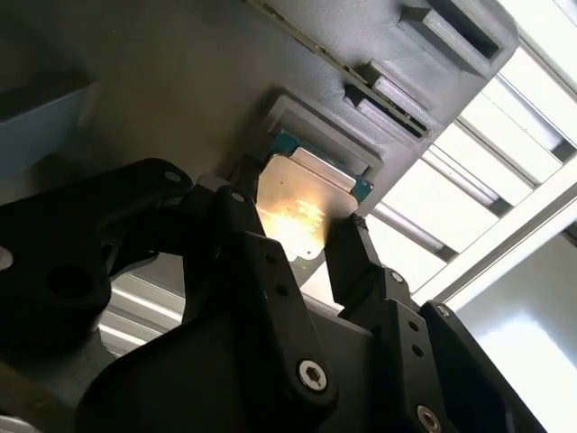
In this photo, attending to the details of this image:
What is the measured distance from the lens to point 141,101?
0.16 meters

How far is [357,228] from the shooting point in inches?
5.63

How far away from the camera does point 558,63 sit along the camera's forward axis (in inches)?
6.29

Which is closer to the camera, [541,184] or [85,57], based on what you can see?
[85,57]

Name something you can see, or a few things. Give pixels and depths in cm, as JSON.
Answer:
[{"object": "cpu", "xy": [302, 201], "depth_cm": 14.6}]

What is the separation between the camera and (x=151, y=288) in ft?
0.75

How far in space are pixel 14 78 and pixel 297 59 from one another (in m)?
0.12

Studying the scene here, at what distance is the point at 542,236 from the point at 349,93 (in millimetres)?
148

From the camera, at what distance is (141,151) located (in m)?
0.17

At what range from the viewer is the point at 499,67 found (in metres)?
0.13

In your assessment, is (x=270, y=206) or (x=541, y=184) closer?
(x=270, y=206)

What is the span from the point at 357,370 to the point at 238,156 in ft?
0.40

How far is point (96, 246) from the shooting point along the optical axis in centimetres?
7.2

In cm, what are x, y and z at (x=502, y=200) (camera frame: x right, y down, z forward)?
(12.0, -0.8, 19.8)

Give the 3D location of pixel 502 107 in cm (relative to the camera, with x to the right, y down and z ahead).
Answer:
(10.3, -5.2, 17.0)

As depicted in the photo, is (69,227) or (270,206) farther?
(270,206)

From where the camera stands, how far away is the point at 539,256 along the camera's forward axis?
253mm

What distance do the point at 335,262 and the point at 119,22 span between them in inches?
5.14
